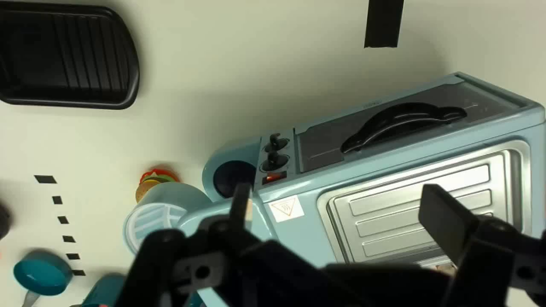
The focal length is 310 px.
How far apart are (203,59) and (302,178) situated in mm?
264

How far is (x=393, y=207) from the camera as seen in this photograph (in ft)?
1.213

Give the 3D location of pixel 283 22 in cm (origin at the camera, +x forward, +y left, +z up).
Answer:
(46.6, -1.2, 19.8)

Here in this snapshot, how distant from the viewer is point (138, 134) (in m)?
0.554

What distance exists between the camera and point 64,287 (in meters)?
0.703

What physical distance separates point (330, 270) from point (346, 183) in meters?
0.272

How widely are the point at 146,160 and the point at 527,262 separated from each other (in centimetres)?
57.1

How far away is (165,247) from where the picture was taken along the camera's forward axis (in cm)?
10.2

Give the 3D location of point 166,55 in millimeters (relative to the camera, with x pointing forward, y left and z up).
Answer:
(491, 169, 157)

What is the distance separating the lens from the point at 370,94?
51.3 cm

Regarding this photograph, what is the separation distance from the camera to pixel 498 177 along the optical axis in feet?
1.120

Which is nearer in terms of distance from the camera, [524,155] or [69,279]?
[524,155]

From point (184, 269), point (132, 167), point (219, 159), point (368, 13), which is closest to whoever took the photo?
point (184, 269)

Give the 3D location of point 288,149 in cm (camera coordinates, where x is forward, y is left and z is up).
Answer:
(44.0, -2.0, 0.8)

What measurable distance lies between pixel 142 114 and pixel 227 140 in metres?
0.150

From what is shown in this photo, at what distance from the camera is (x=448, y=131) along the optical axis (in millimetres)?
330

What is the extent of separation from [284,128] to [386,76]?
185 mm

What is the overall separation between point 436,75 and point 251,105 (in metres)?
0.299

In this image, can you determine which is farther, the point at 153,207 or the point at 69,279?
the point at 69,279

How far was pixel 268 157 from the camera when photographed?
421 mm

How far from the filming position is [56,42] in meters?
0.483

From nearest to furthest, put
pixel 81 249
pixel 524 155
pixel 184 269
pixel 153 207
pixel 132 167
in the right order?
pixel 184 269 < pixel 524 155 < pixel 153 207 < pixel 132 167 < pixel 81 249

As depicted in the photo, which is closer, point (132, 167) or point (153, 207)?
point (153, 207)
